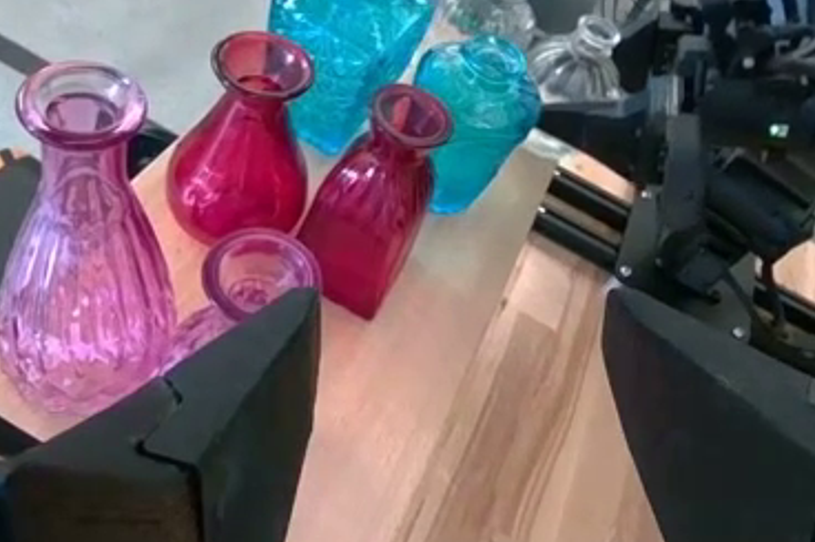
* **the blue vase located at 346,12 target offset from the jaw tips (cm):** 4.1 to the left, 2.0 up, 26.5 forward
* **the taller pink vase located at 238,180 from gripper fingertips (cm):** 23.6
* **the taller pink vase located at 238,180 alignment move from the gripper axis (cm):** 8.8 to the left, 4.9 down
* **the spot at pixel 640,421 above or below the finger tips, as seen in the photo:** below
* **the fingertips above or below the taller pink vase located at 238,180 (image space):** below
